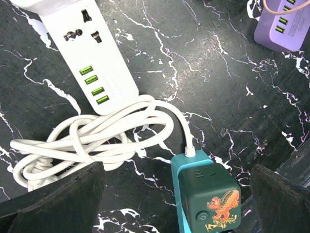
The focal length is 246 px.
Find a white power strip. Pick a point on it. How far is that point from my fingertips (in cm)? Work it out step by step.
Where the fingertips would meet: pixel (176, 168), depth ≈ 14.9 cm
White power strip: pixel (97, 63), depth ≈ 23.2 cm
Forward = object depth - fingertip depth = 23.2 - 14.9 = 8.3 cm
Right of the fingertips ≈ -7.6 cm
Down from the fingertips ≈ -8.9 cm
Straight-line distance = √(forward² + right² + down²) = √(8.3² + (-7.6)² + (-8.9)²) = 14.3 cm
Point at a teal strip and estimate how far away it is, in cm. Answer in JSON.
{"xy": [185, 162], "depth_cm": 30.1}
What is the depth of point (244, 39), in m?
0.30
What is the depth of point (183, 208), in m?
0.31
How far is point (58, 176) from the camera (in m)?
0.27
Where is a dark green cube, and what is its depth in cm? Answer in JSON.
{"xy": [208, 196], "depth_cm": 24.6}
